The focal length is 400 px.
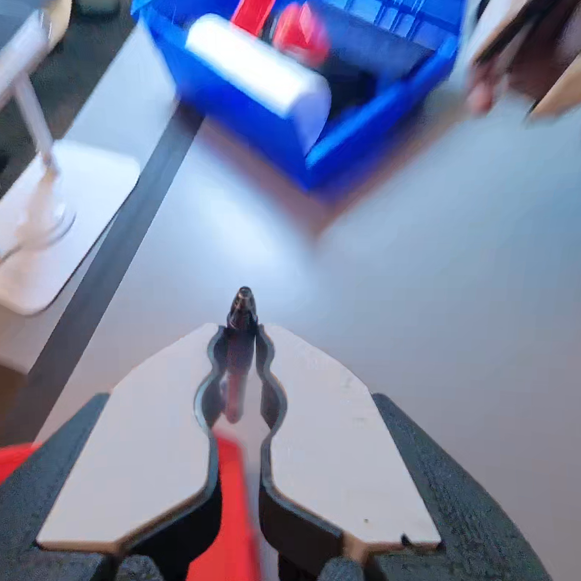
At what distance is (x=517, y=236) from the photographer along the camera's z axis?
0.416m

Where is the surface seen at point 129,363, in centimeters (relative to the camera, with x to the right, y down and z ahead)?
(-16.3, 7.7, 37.2)

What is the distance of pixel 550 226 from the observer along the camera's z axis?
41.8 cm

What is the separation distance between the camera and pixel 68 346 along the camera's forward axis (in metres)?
0.387

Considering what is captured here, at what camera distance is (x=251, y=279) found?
1.359 feet

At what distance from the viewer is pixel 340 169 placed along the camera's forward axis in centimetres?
48.0

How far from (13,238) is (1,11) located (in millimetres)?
221

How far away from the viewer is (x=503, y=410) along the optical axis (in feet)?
1.082

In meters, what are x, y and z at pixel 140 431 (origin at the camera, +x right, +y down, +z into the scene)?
(-0.032, 0.030, 0.076)

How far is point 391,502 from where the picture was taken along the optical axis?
0.220 ft

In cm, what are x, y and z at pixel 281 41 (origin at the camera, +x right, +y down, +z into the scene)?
(-1.7, -24.5, 46.0)

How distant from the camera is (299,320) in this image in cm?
38.6

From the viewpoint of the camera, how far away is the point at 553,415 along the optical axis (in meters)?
0.326
